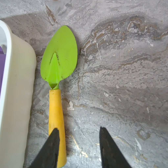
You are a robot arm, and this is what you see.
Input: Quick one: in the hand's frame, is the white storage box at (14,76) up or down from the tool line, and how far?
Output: 0.6 in up.
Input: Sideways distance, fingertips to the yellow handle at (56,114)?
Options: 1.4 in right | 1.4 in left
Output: 1.4 in left
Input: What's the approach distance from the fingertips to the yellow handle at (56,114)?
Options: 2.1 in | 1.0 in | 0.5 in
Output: 2.1 in
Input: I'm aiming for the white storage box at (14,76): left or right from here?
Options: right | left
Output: left
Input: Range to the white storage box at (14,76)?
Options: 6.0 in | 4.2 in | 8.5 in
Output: 6.0 in
